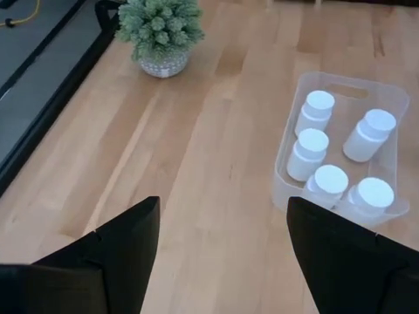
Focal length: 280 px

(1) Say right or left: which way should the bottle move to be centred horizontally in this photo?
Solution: left
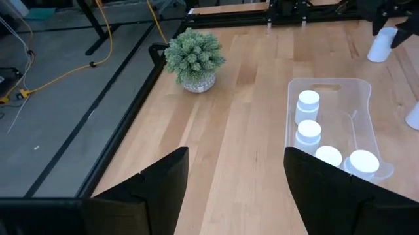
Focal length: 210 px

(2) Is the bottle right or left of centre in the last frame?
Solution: right
